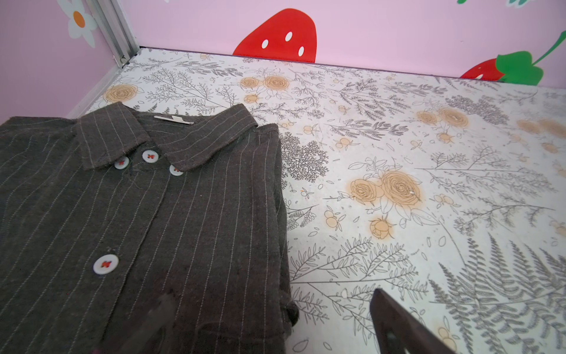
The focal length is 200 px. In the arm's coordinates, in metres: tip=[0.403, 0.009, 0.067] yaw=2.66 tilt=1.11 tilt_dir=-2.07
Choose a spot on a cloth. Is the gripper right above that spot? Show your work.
Cloth: at (138, 229)
Spot straight below the gripper: (272, 306)
Error right in the image ≈ -0.091 m
Error up in the image ≈ 0.044 m
Image right, in the arm's axes = (cos(yaw), sin(yaw)) = (cos(2.66), sin(2.66)) = (-0.886, 0.463)
Image up, in the arm's axes = (-sin(yaw), cos(yaw)) = (-0.463, -0.886)
Move = error right × image right + error up × image up = -0.091 × (-0.886, 0.463) + 0.044 × (-0.463, -0.886) = (0.060, -0.081) m
Target = tip + move = (0.403, 0.009) + (0.060, -0.081) = (0.463, -0.072) m
Distance to move = √(0.060² + (-0.081)²) = 0.101 m
Lined up (within 0.02 m)? 0.101 ≥ 0.02, so no
